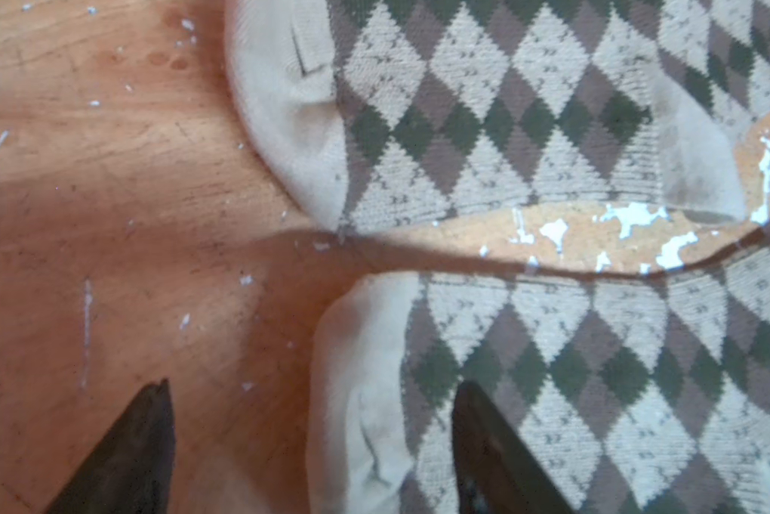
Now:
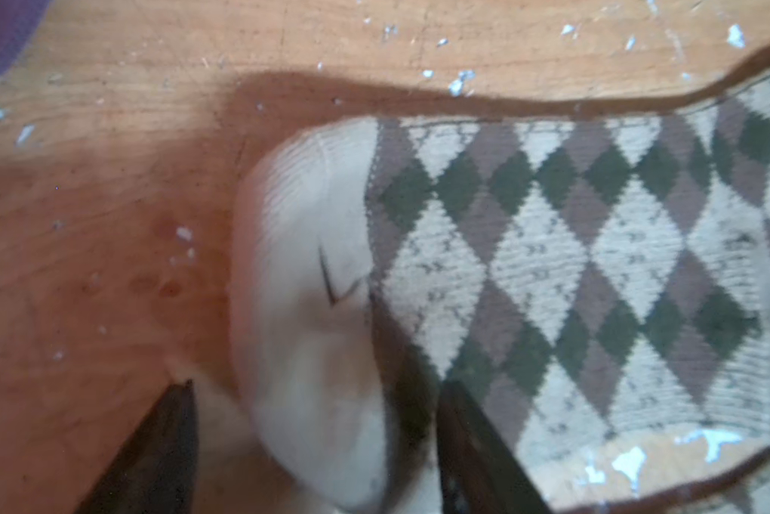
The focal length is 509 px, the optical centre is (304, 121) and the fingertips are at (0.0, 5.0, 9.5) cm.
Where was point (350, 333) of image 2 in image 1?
[318, 94]
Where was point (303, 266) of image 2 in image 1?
[279, 38]
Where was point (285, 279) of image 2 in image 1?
[266, 43]
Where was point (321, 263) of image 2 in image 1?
[293, 42]
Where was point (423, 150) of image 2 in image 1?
out of view
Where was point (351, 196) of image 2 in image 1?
out of view
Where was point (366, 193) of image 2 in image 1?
out of view
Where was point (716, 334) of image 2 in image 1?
[617, 126]
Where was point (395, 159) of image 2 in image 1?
out of view
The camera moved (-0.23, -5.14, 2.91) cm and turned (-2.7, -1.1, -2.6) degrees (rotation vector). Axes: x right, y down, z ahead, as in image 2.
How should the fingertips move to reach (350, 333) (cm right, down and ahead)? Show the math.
Same point in image 1: (318, 94)
Lens distortion: small
With the camera's turn undone = (318, 94) rotated by (2.7, 1.1, 2.6) degrees = (330, 71)
Disparity in y = 71 - 333 = -262 px
Pixels from centre = 71 - 121 = -50 px
Depth = (focal length · move down - pixels from centre · move ahead) / disparity = (509 · (-5.14) - (-50) · 2.91) / (-262) = (-2616.26 - (-145.5)) / (-262) = -2470.76 / (-262) = 9.4 cm
Right of the camera ≈ 0.9 cm
Down from the camera ≈ 3.7 cm
Offset = (right, down, depth) - fingertips = (0.9, 3.7, 9.4) - (0.0, 5.0, 9.5) = (0.9, -1.3, -0.1) cm
Would closing now pinch that exact spot? maybe
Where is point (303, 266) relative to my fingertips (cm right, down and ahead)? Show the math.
Same point in image 1: (279, 38)
Lens distortion: small
With the camera's turn undone = (279, 38) rotated by (2.7, 1.1, 2.6) degrees = (293, 12)
Disparity in y = 12 - 266 = -254 px
Pixels from centre = 12 - 121 = -109 px
Depth = (focal length · move down - pixels from centre · move ahead) / disparity = (509 · (-5.14) - (-109) · 2.91) / (-254) = (-2616.26 - (-317.19)) / (-254) = -2299.07 / (-254) = 9.1 cm
Right of the camera ≈ 0.0 cm
Down from the camera ≈ 2.4 cm
Offset = (right, down, depth) - fingertips = (0.0, 2.4, 9.1) - (0.0, 5.0, 9.5) = (0.0, -2.6, -0.4) cm
Would closing now pinch that exact spot? no
